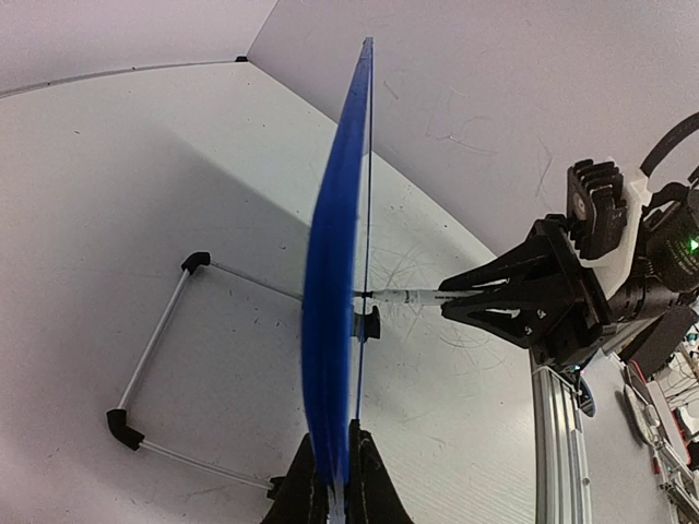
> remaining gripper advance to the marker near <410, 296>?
0.135 m or so.
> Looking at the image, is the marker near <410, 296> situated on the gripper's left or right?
Right for the marker near <410, 296>.
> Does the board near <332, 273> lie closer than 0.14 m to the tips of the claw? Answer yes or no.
Yes
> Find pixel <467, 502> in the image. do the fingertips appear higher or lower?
In the image, the fingertips appear higher than pixel <467, 502>.
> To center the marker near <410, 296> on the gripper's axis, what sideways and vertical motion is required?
It's 0.043 m to the right and 0.035 m down.
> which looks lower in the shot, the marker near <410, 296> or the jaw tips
In the shot, the jaw tips appear lower than the marker near <410, 296>.
